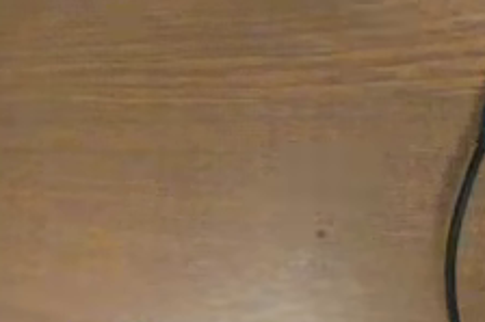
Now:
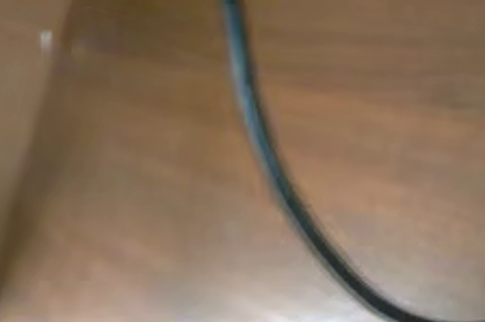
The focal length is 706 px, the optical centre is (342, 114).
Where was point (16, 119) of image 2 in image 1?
out of view
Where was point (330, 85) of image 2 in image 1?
out of view
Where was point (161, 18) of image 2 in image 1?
out of view
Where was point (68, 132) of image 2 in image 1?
out of view
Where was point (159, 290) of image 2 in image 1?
out of view
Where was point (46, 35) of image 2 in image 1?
out of view
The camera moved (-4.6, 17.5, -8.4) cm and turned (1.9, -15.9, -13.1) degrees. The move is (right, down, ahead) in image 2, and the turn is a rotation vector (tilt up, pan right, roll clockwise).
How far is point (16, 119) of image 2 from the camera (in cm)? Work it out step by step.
In image 1: out of view, so can't triangulate
Estimated depth: about 88.9 cm
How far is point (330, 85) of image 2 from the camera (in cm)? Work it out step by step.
In image 1: out of view, so can't triangulate
Estimated depth: about 50.8 cm
